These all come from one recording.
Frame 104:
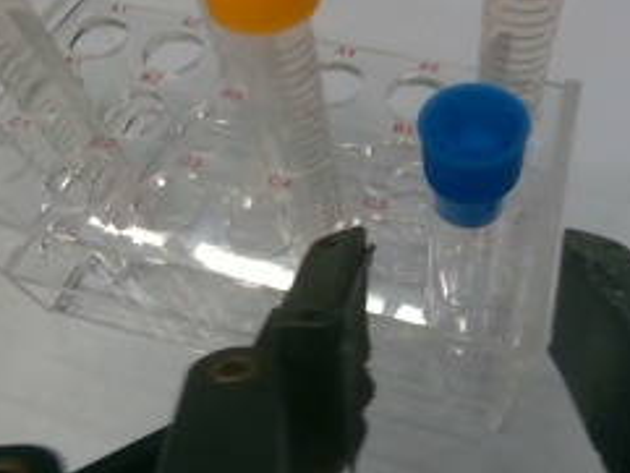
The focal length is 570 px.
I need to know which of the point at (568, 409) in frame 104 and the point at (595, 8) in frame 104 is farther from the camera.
The point at (595, 8) in frame 104
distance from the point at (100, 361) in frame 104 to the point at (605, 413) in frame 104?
~16.5 centimeters
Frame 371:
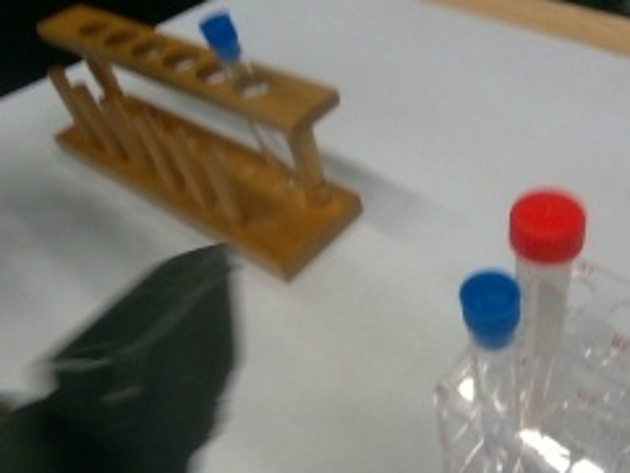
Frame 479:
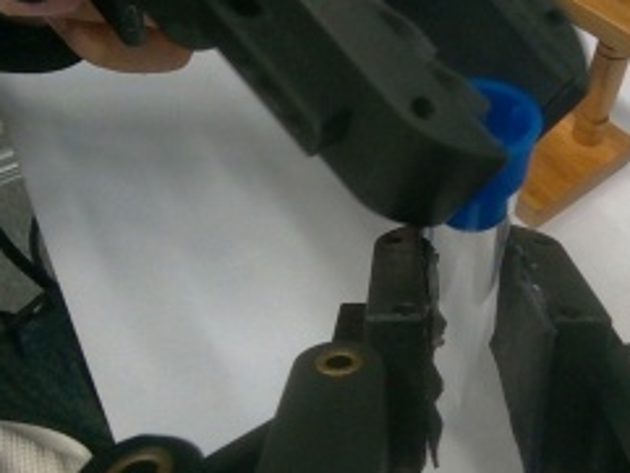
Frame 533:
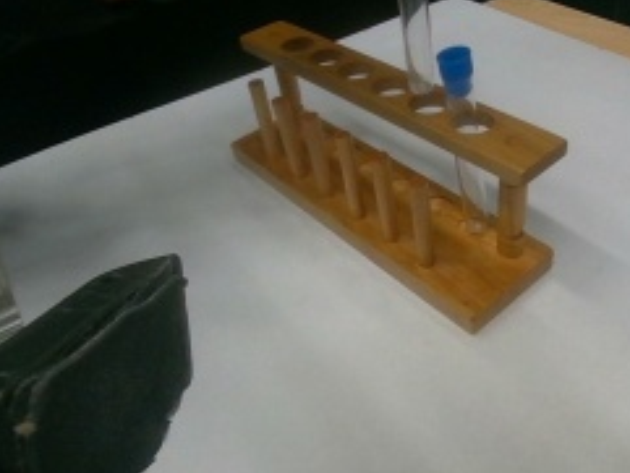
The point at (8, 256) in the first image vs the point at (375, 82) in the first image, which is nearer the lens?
The point at (375, 82) in the first image
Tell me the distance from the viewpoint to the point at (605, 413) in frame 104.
~7.8 centimeters
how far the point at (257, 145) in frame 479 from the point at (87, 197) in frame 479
~8.4 centimeters
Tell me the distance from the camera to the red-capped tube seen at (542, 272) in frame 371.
~15.1 centimeters
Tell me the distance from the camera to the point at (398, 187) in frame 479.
~7.5 centimeters
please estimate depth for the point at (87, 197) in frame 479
~29.3 centimeters
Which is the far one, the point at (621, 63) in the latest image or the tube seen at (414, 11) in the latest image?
The point at (621, 63) in the latest image
